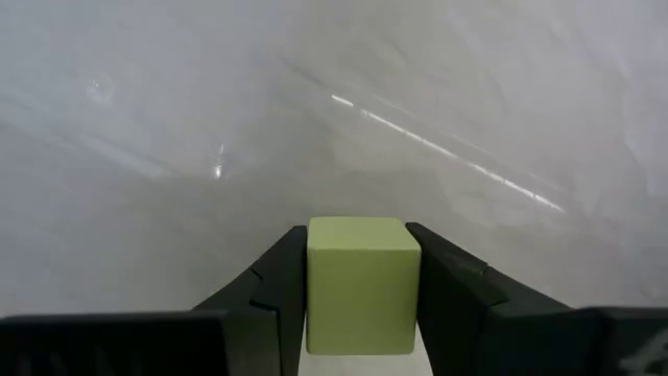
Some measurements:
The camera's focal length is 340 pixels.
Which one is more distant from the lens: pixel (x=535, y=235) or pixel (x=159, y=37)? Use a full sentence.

Comparing pixel (x=535, y=235) with pixel (x=159, y=37), the object at greater depth is pixel (x=535, y=235).

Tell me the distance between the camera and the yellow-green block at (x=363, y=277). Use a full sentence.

The distance from the camera to the yellow-green block at (x=363, y=277) is 0.086 m.

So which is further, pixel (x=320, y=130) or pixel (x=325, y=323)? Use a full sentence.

Of pixel (x=320, y=130) and pixel (x=325, y=323), the one farther from the camera is pixel (x=320, y=130).

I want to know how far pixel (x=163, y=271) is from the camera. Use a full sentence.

The camera sees pixel (x=163, y=271) at a depth of 0.124 m.

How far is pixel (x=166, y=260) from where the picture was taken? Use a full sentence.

The estimated depth of pixel (x=166, y=260) from the camera is 0.123 m.

